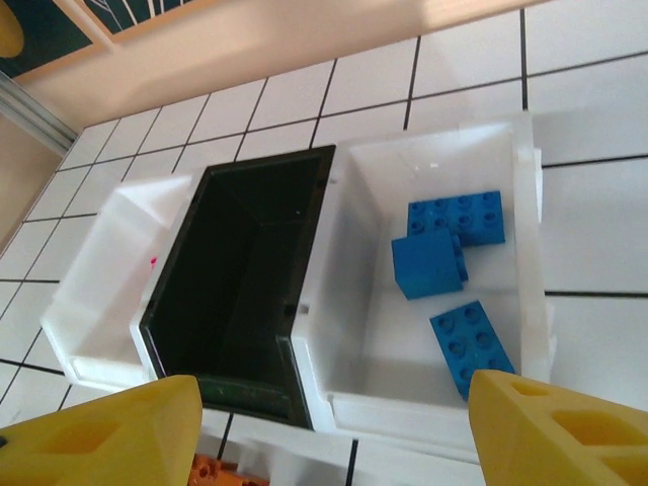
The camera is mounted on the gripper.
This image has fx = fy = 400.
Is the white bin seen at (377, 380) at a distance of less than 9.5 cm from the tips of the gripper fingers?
no
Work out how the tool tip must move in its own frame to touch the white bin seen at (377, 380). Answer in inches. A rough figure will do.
right by 1 in; down by 5 in; forward by 5 in
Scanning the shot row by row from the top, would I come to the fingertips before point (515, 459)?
yes
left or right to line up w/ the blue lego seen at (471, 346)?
right
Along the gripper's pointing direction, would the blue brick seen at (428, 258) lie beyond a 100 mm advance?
yes
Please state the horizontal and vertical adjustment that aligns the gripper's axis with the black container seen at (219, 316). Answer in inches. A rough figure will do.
left by 3 in; down by 5 in
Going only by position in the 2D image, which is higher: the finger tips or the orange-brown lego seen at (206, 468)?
the finger tips
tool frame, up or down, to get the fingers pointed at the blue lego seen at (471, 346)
down
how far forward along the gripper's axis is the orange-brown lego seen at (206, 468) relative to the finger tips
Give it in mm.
about 100 mm
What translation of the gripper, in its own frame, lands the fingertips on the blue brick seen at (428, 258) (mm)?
right by 64 mm; down by 47 mm; forward by 155 mm
